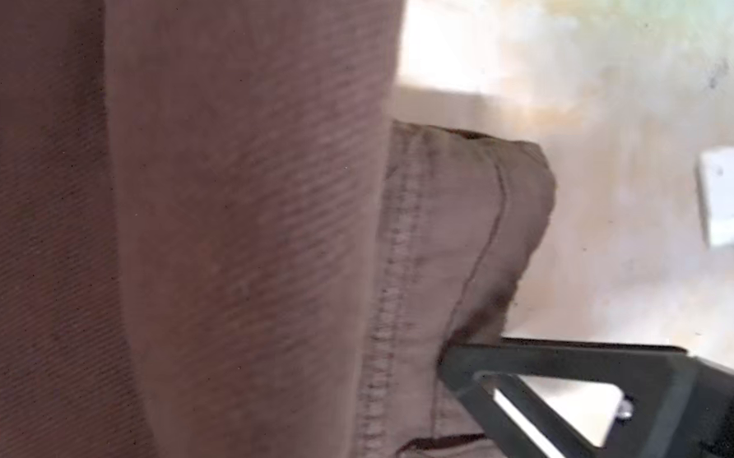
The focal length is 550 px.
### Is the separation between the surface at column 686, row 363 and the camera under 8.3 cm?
nope

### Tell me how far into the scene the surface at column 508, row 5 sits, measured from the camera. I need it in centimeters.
I'd say 28.5 cm.

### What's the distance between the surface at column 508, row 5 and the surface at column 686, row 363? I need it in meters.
They're about 0.169 m apart.

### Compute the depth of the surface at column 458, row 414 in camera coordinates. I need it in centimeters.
I'd say 22.7 cm.

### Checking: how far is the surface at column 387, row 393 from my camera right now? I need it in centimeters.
Looks like 20.6 cm.

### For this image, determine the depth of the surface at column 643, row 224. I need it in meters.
The camera is 0.346 m from the surface at column 643, row 224.

